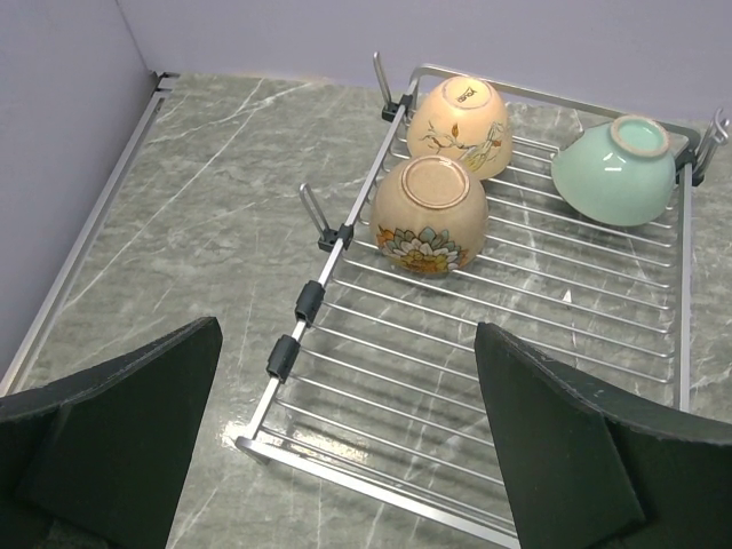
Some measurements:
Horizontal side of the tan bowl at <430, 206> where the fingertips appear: left
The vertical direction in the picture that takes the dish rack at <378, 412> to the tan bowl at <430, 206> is up.
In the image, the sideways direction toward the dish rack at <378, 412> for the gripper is right.
